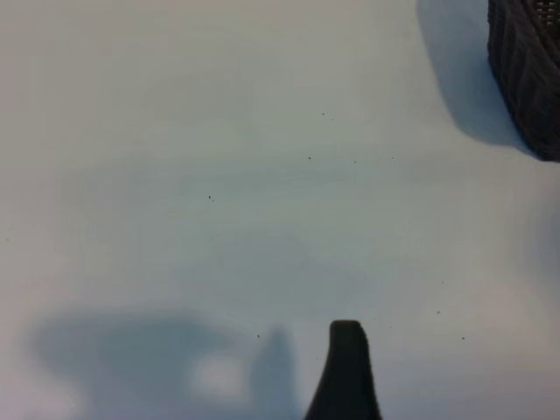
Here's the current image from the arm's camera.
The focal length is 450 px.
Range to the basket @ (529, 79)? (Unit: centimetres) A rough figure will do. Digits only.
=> 26
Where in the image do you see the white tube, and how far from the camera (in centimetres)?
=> Not found
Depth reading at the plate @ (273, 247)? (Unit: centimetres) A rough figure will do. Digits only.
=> Not in this picture
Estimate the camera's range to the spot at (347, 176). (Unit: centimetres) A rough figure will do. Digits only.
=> 26
